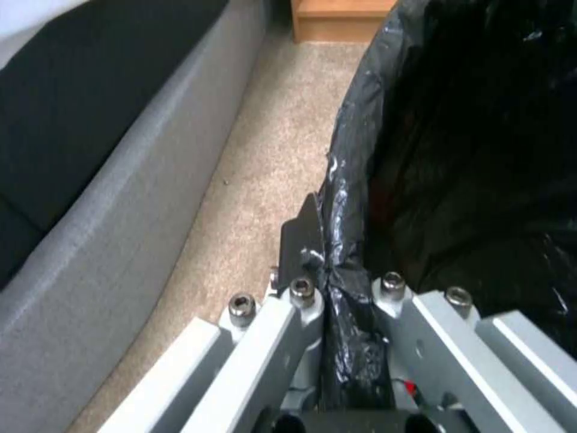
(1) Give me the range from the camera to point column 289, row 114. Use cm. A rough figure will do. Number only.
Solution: 66
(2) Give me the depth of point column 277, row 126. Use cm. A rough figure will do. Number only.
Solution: 65
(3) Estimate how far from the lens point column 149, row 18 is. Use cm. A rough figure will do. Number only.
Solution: 40
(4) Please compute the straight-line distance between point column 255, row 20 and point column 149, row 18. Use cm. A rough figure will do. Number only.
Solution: 41
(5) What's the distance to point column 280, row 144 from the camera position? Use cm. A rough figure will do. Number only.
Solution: 61
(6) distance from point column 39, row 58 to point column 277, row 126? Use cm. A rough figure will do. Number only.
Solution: 43
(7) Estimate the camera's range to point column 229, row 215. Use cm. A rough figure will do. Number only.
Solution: 54
